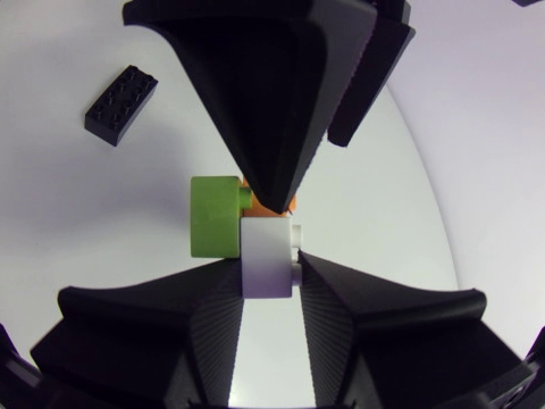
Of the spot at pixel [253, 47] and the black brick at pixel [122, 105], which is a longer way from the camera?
Looks like the black brick at pixel [122, 105].

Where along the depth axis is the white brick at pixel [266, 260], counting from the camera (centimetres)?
Somewhere near 11.2 centimetres.

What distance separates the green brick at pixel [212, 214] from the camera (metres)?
0.113 metres or so.

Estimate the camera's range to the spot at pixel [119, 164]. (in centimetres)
It's roughly 16.4 centimetres from the lens.

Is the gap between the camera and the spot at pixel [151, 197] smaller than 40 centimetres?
Yes.

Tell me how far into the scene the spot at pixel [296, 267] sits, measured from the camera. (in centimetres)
Estimated at 11.4 centimetres.

